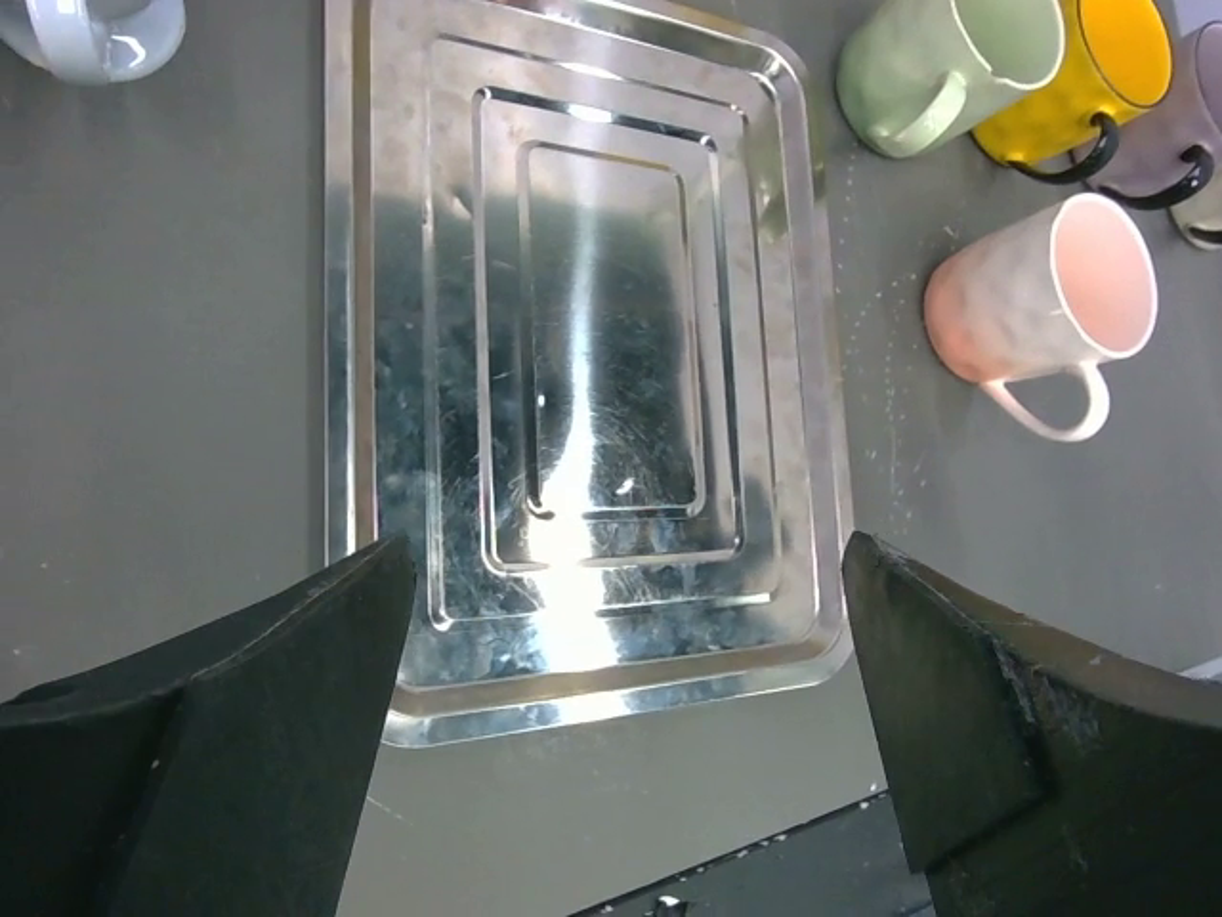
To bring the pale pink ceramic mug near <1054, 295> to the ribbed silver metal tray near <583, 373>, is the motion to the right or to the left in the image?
left
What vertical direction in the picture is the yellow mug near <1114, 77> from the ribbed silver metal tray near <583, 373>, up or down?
up
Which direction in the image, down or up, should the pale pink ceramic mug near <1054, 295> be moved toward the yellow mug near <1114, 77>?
up
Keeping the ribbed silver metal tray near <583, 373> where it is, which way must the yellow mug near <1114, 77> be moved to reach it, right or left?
left
